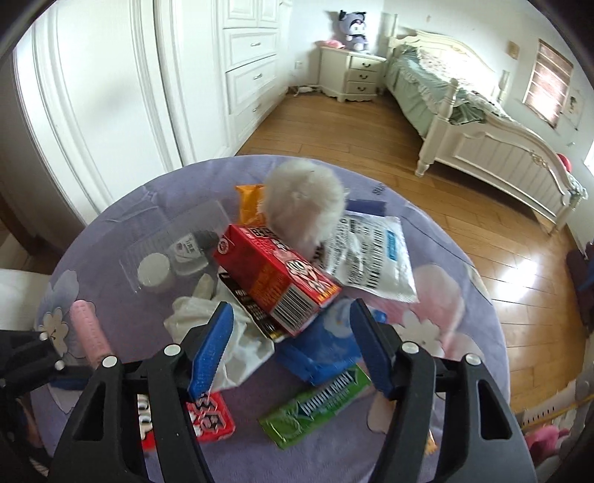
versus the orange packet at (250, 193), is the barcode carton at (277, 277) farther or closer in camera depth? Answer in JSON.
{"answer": "closer"}
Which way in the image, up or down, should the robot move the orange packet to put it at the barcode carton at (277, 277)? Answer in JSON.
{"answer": "down"}
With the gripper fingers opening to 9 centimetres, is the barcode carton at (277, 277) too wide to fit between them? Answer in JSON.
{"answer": false}
